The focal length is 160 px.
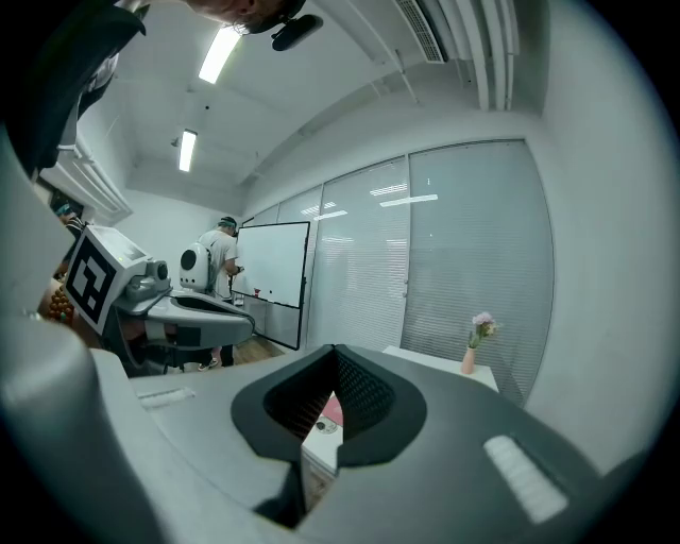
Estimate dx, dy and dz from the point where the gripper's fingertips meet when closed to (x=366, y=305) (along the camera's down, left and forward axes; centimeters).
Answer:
(29.1, -24.7, 129.1)

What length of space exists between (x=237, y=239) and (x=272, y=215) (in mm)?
932

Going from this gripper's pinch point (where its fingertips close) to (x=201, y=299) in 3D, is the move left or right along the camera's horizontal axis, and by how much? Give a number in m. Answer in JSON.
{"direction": "left", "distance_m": 0.153}

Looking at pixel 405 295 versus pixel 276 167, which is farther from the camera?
pixel 276 167

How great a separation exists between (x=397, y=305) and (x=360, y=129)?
203.9 cm

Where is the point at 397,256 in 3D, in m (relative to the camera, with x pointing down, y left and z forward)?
(-0.084, -0.477, 1.257)

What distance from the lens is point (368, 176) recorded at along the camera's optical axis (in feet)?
4.930

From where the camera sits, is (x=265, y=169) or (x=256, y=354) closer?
(x=256, y=354)

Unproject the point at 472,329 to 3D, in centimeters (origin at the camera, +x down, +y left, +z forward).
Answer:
(42.1, -88.8, 84.9)

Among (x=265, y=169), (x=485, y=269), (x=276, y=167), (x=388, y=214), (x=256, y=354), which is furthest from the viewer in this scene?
(x=265, y=169)

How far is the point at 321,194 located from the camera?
1.902 m

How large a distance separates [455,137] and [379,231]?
1.085 metres

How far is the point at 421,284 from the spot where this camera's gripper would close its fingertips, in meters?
1.190

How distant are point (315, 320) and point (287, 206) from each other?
1.769 metres

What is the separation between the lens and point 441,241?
3.429 feet

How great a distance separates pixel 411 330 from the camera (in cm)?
112.2

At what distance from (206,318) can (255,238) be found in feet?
6.493

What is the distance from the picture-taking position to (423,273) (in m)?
1.115

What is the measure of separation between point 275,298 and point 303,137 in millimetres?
2618

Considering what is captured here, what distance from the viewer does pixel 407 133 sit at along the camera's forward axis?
123.7cm

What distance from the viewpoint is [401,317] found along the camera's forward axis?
117.6 cm

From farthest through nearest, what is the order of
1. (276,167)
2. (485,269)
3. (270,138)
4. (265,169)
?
(265,169)
(276,167)
(270,138)
(485,269)

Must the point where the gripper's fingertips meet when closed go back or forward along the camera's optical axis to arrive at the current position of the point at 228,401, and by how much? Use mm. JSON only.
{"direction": "back", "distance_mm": 62}

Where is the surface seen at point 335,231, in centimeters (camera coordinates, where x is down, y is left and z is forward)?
(-38.8, 4.2, 170.8)

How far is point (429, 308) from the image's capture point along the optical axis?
1.059m

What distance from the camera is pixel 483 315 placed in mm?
554

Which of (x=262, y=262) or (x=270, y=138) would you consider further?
(x=270, y=138)
